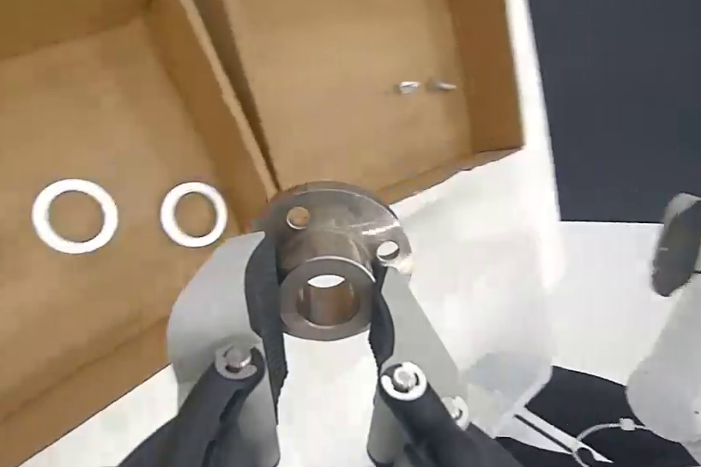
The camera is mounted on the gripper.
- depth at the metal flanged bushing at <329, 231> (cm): 12.2
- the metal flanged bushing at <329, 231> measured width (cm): 4.3
